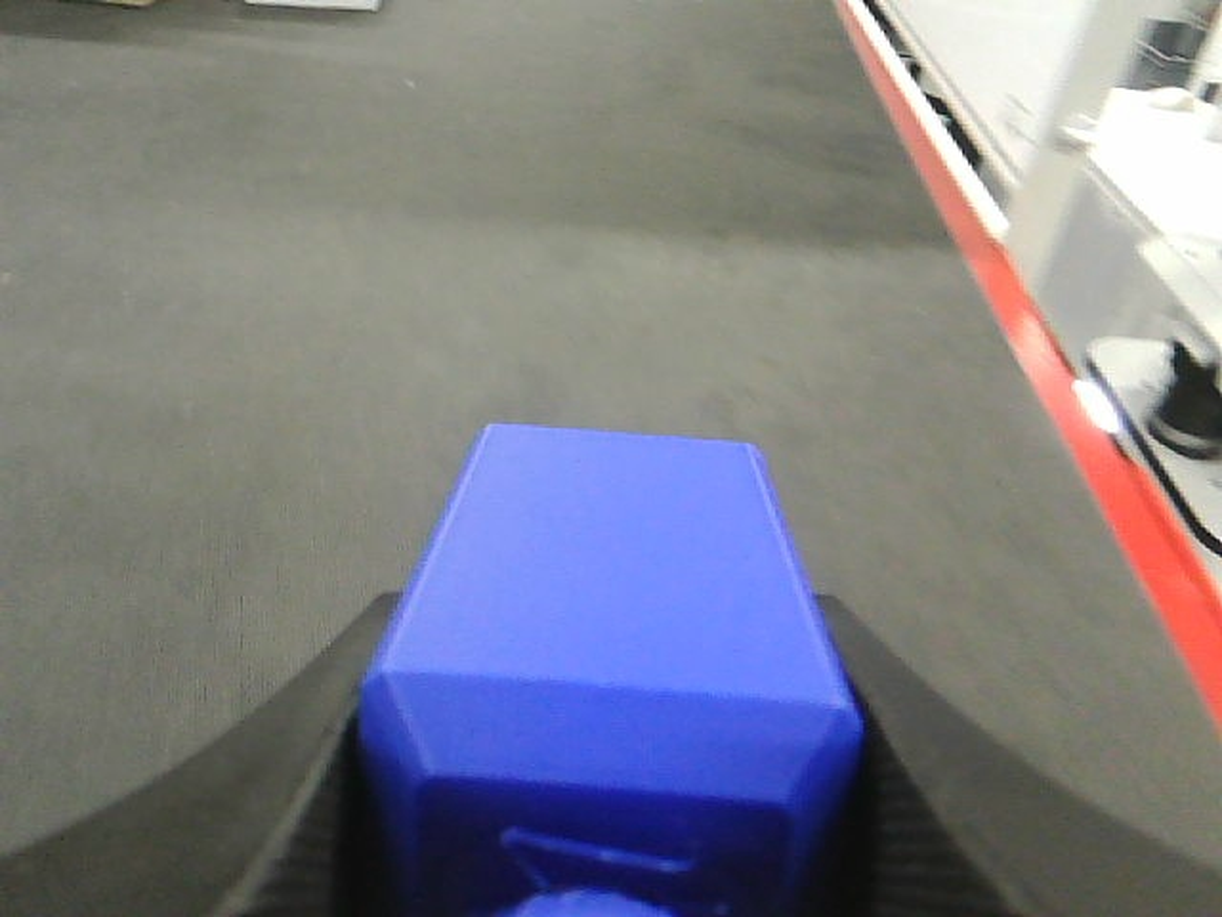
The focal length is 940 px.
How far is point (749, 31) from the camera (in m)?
1.13
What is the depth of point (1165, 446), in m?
1.34
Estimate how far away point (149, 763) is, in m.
0.34
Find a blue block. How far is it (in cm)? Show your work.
Location: (608, 702)
Endpoints: (371, 670), (841, 670)
Size in the image = 841 - 371 = 470 px
Physical size ≈ 4.6 cm
Distance from the camera = focal length · physical size / size in the image = 940 · 4.6 / 470 = 9.2 cm
